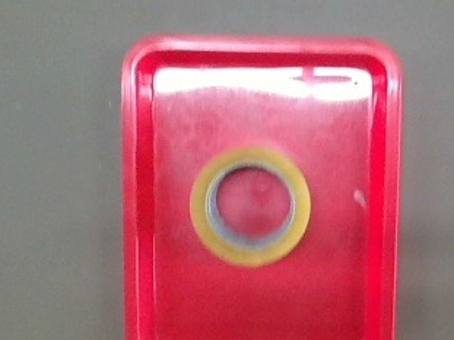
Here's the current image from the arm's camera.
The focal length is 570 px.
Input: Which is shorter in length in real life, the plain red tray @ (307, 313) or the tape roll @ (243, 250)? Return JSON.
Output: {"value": "tape roll"}
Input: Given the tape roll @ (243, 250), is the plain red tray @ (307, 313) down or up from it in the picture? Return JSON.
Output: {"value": "down"}
